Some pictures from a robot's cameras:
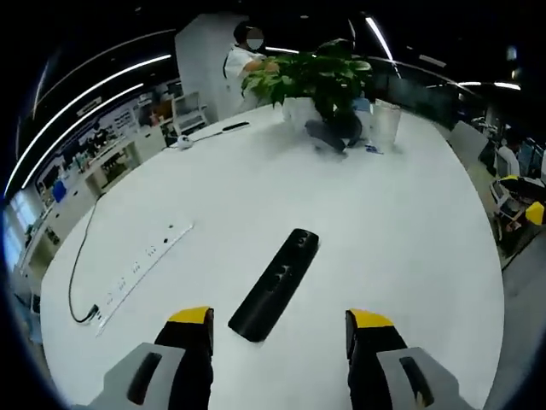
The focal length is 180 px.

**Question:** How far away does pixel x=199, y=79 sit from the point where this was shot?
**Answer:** 74.1 inches.

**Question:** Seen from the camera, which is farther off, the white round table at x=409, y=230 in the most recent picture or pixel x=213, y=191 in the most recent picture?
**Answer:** Pixel x=213, y=191 in the most recent picture.

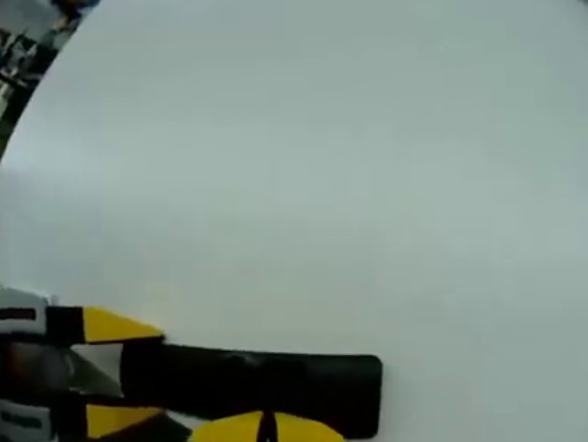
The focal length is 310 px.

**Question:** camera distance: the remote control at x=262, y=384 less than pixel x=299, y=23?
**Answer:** Yep.

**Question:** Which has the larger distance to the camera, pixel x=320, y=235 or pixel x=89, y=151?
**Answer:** Pixel x=89, y=151.

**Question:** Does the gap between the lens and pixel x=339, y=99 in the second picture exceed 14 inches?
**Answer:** Nope.

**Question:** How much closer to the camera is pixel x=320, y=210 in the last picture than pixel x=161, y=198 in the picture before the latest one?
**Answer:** 7.7 inches.

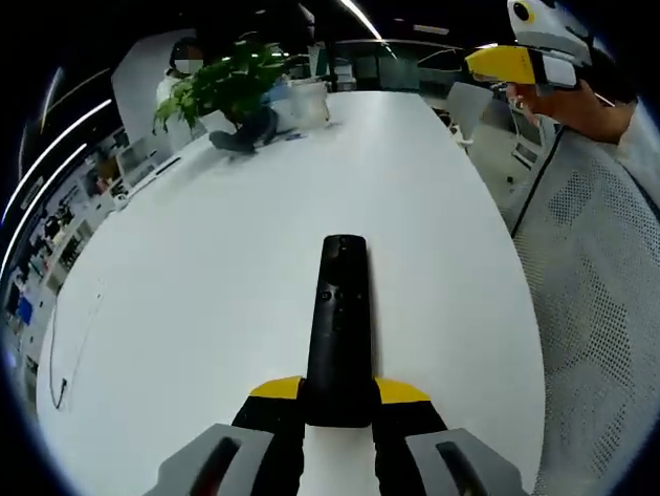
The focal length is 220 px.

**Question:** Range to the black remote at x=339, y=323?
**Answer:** 4.7 inches.

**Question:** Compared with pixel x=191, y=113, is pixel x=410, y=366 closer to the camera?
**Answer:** Yep.

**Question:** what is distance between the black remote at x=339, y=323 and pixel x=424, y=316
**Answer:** 2.8 inches.

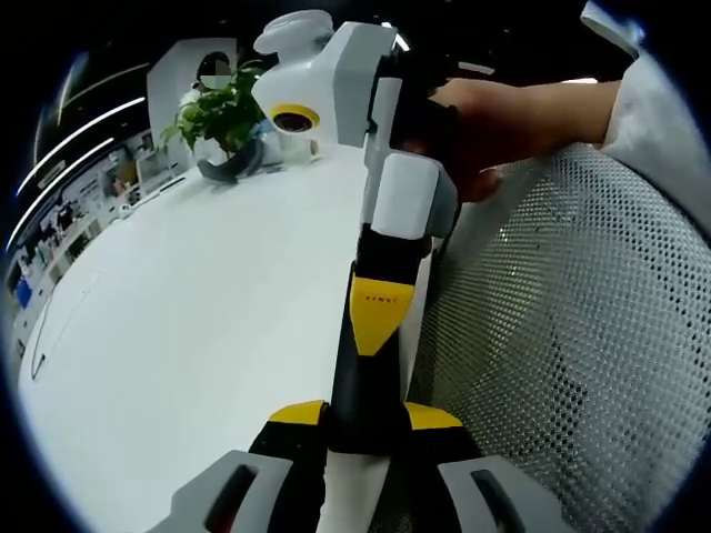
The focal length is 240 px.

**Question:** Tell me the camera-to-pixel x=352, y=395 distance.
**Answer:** 4.1 inches.

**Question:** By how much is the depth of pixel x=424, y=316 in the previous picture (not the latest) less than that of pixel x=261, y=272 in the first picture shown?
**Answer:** 2.6 inches.

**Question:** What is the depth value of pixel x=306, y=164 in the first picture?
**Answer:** 15.3 inches.

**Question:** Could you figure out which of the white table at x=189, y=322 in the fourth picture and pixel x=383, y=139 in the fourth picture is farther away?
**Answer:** The white table at x=189, y=322 in the fourth picture.

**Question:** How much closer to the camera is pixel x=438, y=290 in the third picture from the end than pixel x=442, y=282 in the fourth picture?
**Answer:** 2.2 inches.

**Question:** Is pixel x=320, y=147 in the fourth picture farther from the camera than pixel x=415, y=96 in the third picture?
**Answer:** Nope.

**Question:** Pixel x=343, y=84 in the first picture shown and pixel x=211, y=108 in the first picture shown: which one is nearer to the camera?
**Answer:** Pixel x=343, y=84 in the first picture shown.

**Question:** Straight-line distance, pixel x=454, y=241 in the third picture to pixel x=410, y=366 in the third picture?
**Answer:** 5.1 inches.

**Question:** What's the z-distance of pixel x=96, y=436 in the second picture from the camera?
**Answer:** 4.3 inches.

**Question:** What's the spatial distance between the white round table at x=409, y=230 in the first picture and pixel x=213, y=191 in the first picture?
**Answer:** 14.4 inches.

